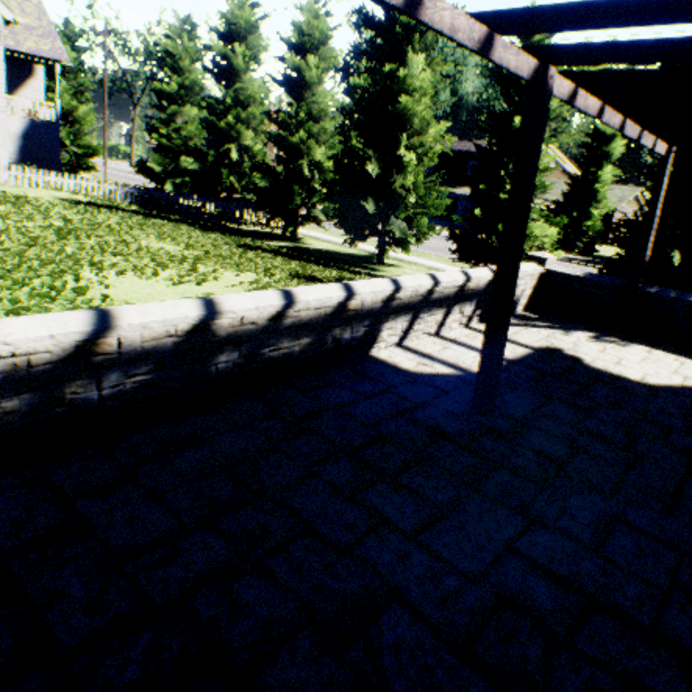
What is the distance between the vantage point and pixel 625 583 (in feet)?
9.13

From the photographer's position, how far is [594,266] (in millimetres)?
26956

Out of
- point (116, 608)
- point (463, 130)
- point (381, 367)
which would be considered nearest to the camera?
point (116, 608)

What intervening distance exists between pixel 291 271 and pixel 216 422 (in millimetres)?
8662

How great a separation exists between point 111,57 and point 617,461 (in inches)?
3282

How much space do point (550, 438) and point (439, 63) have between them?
17.8 meters

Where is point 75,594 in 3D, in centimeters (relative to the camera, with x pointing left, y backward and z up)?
(120, -257, -110)

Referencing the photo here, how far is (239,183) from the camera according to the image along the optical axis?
25.8 metres

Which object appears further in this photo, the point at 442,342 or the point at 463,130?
the point at 463,130

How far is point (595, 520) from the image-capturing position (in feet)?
10.7

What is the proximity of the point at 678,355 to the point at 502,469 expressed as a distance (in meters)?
5.03

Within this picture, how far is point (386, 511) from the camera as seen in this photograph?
3234 mm

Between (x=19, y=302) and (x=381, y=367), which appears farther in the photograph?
(x=19, y=302)

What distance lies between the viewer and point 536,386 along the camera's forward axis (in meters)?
5.36

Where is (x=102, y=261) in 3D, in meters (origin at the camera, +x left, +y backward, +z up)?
(4.47, -9.77, 1.63)

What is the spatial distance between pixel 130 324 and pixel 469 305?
4.83 m

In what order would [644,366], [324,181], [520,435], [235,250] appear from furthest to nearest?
[324,181], [235,250], [644,366], [520,435]

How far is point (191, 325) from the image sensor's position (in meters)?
4.12

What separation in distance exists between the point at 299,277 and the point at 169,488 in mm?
8837

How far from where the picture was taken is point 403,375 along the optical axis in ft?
17.5

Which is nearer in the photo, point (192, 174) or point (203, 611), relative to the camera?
point (203, 611)

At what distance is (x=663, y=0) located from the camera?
237 cm

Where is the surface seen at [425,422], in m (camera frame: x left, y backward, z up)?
(-0.71, -4.37, -0.64)
